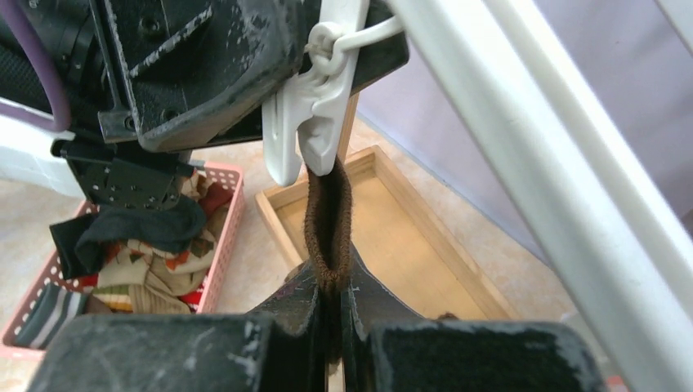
Input: Horizontal alignment with the pink basket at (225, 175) requires moving which way, left or right?
Output: left
Input: How far are you from the clip? Measure from the fingertips.
Output: 76 mm
Input: does the brown sock at (328, 211) fall within 15 mm of gripper tips
Output: no
Input: How much more forward travel do the fingers need to be level with the pink basket?
Output: 305 mm
